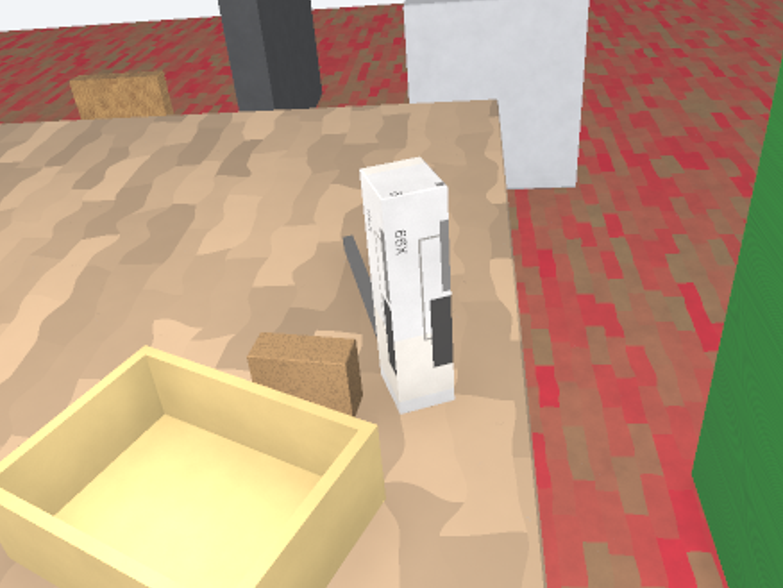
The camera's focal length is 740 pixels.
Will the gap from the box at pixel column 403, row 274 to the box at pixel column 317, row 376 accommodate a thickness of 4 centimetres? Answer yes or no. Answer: no
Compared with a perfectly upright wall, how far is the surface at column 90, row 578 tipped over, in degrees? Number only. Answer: 0
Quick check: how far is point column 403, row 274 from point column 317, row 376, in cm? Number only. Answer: 10
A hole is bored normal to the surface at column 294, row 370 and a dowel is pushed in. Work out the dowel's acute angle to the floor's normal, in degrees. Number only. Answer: 90
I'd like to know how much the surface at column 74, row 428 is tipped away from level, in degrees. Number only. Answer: 89
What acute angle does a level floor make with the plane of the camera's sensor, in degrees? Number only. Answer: 56
